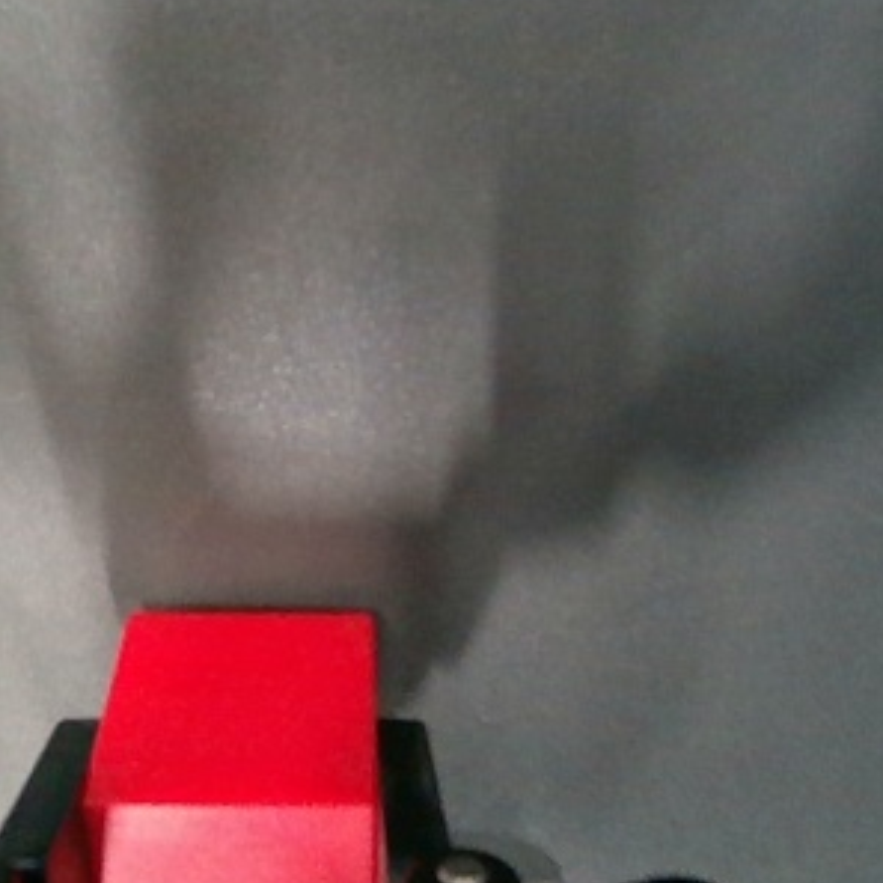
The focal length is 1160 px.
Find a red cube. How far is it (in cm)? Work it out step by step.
Pixel: (233, 792)
Edge pixels: (84, 801), (379, 801)
Size in the image = 379 − 84 = 295 px
True size ≈ 3.3 cm
Distance from the camera = focal length × true size ÷ size in the image = 1160 × 3.3 ÷ 295 = 13.0 cm
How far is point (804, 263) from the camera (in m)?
0.129
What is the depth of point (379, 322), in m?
0.136
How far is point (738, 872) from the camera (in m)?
0.185
